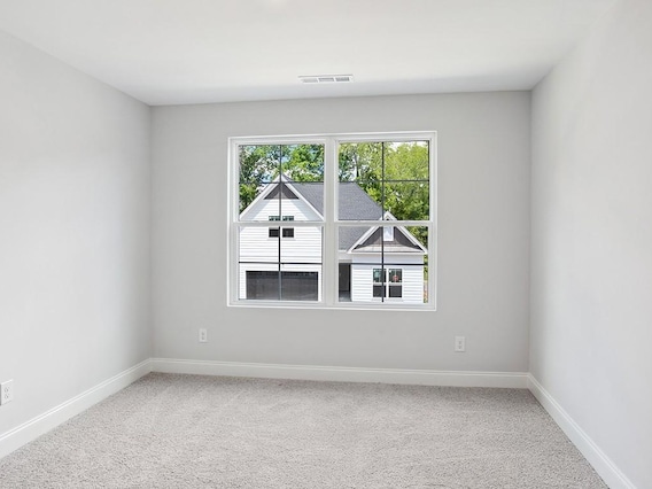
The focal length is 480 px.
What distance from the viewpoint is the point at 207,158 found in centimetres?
421

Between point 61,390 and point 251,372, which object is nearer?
point 61,390

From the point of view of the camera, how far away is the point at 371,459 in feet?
8.73

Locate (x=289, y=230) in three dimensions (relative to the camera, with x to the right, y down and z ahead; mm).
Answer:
(-321, -127, 4229)

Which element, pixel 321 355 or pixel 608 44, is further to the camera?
pixel 321 355

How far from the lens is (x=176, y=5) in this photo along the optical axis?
239 cm

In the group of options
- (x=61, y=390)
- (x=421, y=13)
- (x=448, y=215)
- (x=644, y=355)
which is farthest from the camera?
(x=448, y=215)

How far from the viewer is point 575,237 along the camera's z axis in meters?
2.90

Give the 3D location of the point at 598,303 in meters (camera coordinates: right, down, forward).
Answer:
(1.46, 0.32, 2.56)

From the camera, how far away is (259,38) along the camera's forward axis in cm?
280

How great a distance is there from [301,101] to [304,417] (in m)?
2.55

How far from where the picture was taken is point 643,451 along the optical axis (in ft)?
6.91

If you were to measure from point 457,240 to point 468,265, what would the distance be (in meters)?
0.23

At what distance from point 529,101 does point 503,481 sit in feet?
9.25

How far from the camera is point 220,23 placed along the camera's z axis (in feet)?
8.54

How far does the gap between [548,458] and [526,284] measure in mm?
1515

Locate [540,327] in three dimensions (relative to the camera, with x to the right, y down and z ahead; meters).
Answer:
(1.61, 0.63, 3.59)

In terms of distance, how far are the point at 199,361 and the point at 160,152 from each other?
1.90m

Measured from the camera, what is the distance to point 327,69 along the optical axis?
334cm

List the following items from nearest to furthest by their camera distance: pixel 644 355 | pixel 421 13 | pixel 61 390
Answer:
pixel 644 355 < pixel 421 13 < pixel 61 390

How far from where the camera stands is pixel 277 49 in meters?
2.98

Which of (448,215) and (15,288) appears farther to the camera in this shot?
(448,215)

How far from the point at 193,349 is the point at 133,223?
122 cm
